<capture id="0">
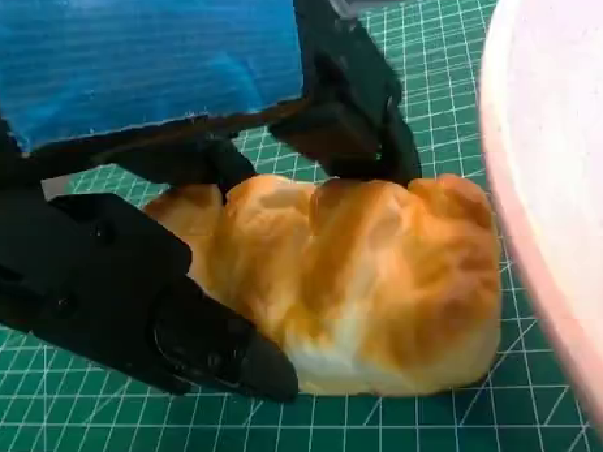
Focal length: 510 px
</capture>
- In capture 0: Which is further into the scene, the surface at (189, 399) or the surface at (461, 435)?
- the surface at (189, 399)
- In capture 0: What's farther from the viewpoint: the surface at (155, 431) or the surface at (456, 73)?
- the surface at (456, 73)
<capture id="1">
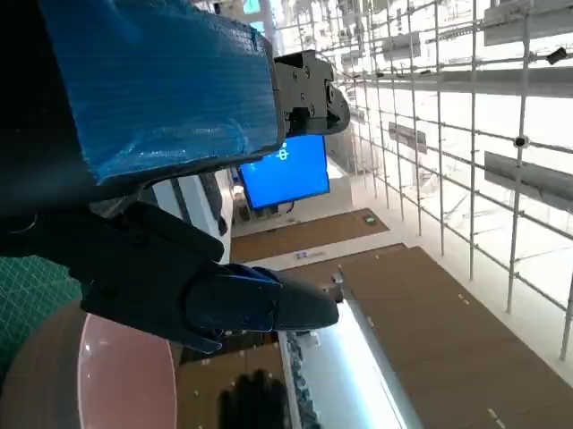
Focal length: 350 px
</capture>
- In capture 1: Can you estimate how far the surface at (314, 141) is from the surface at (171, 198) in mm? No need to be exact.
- around 654 millimetres
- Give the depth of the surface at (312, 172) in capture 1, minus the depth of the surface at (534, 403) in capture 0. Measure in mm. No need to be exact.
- 1406 millimetres
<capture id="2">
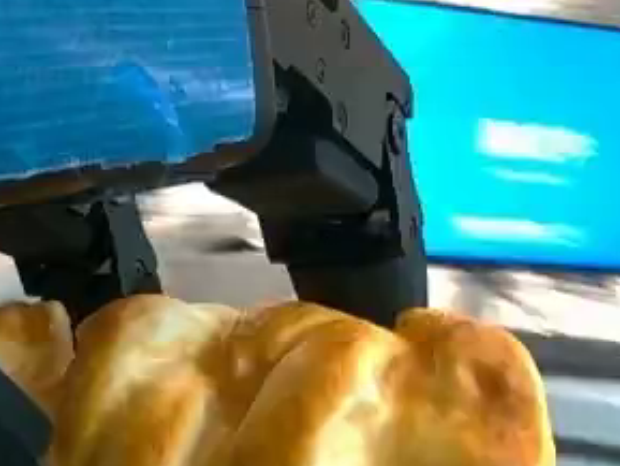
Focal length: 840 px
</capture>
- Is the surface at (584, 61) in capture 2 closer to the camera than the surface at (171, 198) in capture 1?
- no
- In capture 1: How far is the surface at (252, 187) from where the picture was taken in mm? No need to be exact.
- around 1511 millimetres
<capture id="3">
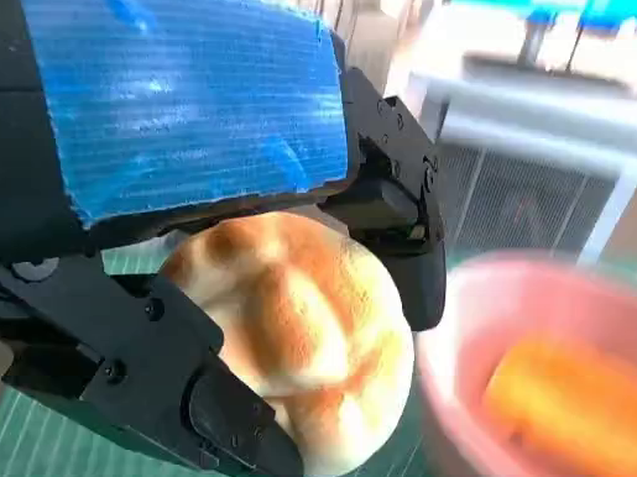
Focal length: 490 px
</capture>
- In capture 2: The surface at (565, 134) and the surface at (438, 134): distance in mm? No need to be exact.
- around 195 millimetres
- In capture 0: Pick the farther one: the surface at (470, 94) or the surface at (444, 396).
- the surface at (470, 94)
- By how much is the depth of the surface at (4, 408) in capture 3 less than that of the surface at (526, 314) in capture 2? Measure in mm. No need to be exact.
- 1124 millimetres
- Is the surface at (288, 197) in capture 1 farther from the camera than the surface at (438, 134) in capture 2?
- yes
